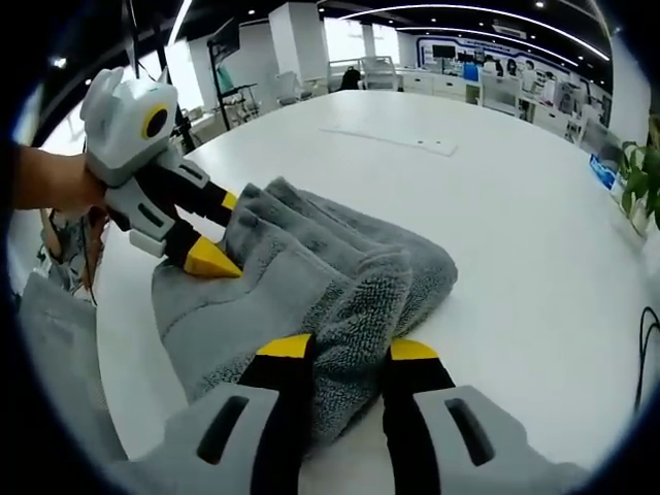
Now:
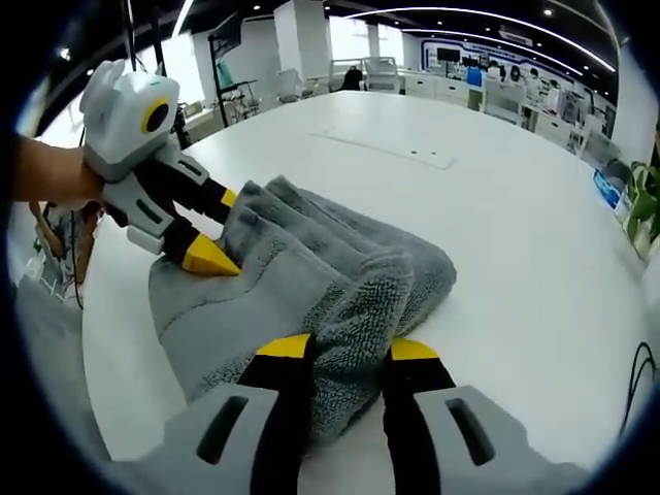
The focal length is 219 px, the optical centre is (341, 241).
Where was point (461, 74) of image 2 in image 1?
[457, 70]
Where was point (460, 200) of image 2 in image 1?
[464, 182]
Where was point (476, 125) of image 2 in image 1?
[476, 118]
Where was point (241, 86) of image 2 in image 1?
[242, 89]
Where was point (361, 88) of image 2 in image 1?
[360, 87]
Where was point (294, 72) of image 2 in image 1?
[292, 75]
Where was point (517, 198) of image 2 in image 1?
[515, 180]
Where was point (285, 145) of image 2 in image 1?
[297, 141]
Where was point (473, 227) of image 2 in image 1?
[478, 203]
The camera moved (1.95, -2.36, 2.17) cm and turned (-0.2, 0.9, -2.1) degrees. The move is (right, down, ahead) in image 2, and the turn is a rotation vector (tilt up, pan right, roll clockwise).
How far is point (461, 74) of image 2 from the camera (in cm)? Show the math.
Same point in image 1: (457, 70)
Lens distortion: too large to triangulate
Depth ≈ 366.2 cm
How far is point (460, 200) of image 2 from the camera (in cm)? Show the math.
Same point in image 1: (464, 182)
Lens distortion: too large to triangulate
Depth ≈ 22.2 cm
